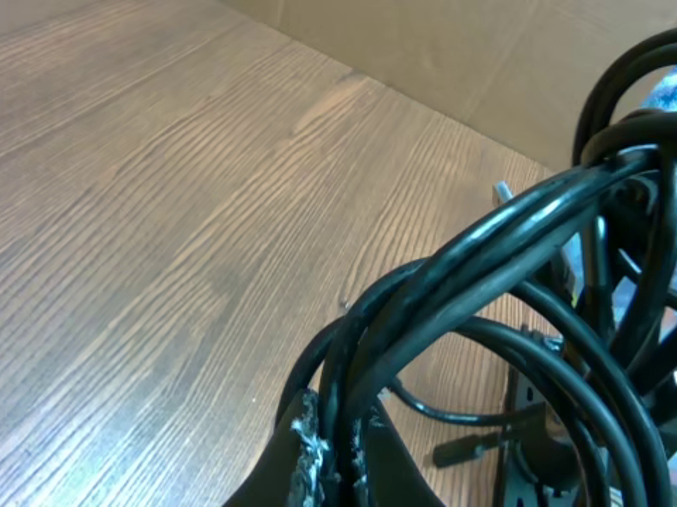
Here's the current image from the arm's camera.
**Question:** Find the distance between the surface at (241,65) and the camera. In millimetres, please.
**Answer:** 717 mm

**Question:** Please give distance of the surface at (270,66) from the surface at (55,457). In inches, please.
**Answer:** 24.2 in

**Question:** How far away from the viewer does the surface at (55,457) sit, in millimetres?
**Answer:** 327 mm

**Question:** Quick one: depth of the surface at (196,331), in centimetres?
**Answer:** 41.8 cm

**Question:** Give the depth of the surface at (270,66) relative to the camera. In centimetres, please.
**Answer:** 73.9 cm

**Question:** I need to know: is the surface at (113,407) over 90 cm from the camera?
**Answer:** Nope

